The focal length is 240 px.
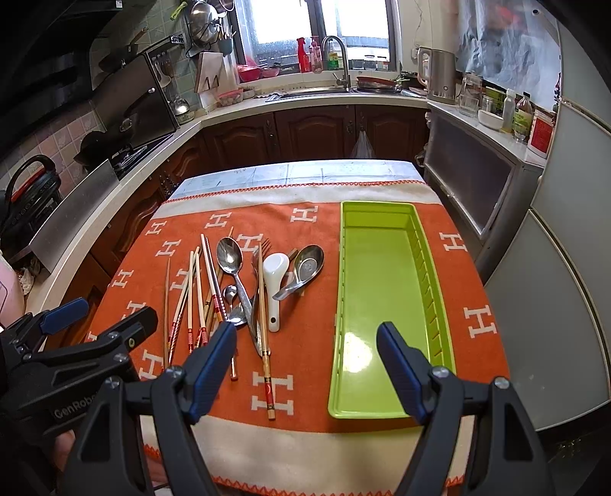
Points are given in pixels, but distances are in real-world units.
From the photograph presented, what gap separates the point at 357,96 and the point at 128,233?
3.341 feet

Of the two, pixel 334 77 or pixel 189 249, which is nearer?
pixel 189 249

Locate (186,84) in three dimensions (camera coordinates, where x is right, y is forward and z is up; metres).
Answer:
(-0.629, 0.830, 0.932)

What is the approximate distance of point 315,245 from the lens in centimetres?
34.2

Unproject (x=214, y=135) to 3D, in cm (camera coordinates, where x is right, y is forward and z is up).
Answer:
(-44.0, 93.9, 61.2)

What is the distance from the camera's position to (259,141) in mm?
980

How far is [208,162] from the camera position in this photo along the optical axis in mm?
992

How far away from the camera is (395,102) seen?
822 millimetres

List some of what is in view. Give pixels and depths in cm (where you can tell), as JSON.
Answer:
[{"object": "fridge", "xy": [565, 244]}, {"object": "chopsticks", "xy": [200, 295], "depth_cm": 30.8}, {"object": "green tray", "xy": [382, 282], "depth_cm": 30.0}]

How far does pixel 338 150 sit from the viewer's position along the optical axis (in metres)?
1.02

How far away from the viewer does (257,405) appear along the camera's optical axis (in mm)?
213

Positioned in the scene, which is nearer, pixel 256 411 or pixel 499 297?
pixel 256 411

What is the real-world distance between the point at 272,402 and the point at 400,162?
0.61m

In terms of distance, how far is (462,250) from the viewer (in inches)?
12.74

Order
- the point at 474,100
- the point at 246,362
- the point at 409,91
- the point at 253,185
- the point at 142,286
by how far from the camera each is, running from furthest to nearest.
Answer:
1. the point at 409,91
2. the point at 474,100
3. the point at 253,185
4. the point at 142,286
5. the point at 246,362

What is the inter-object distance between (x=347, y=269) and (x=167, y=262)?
31.9 cm

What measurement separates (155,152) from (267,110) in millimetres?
520

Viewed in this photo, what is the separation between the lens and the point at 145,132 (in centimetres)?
77.1
